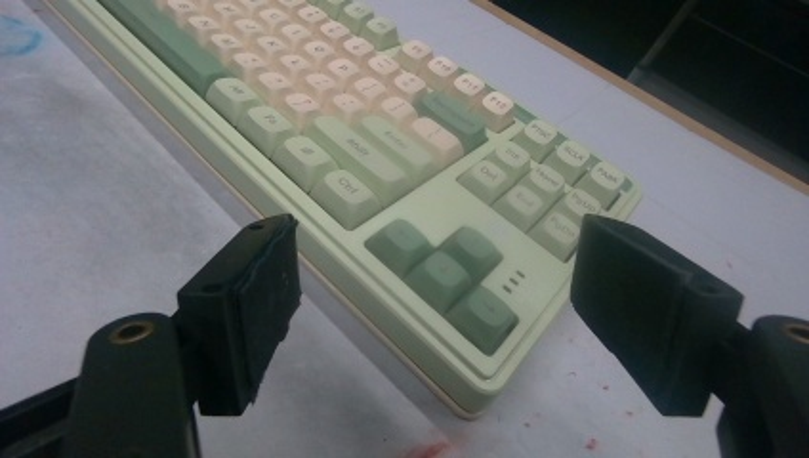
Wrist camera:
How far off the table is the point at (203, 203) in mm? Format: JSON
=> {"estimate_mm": 0}
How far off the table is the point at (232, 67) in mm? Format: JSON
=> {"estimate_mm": 26}
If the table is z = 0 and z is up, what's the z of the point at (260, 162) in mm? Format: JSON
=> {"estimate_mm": 21}
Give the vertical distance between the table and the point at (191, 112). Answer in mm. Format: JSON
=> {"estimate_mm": 18}
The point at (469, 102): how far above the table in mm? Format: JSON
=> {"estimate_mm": 33}
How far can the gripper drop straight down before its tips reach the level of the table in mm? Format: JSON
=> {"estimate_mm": 55}
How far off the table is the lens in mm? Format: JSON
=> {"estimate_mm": 134}
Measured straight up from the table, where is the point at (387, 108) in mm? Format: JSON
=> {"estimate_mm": 31}
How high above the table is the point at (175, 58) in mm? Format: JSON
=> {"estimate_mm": 26}
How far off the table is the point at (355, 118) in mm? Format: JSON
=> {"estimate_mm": 28}
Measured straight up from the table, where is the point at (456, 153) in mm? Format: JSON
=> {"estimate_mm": 29}
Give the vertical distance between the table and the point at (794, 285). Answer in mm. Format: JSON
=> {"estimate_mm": 0}
